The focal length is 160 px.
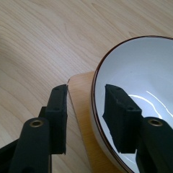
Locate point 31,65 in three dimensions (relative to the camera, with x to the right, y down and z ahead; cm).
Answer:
(-6.7, -2.5, 18.4)

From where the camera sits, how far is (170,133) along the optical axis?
0.212ft

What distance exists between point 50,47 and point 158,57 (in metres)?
0.12

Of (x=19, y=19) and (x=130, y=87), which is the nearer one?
(x=130, y=87)

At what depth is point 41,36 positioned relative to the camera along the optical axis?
204 millimetres

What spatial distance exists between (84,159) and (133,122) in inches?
3.73

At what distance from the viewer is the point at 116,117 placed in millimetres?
83

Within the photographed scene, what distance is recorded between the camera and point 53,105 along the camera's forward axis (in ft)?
0.25

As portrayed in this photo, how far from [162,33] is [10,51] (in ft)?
0.70

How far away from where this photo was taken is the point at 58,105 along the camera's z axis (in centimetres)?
7.7

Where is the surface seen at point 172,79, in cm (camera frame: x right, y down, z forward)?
(8.3, -0.7, 15.9)

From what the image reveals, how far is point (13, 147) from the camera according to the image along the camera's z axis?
0.06 m

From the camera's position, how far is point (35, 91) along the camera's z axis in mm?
171

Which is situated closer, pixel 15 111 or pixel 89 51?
pixel 15 111

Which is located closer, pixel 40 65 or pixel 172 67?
pixel 172 67

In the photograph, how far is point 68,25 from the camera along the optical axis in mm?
218

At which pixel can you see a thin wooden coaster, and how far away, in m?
(81, 108), 0.168 m

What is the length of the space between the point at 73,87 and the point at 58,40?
7.2 cm
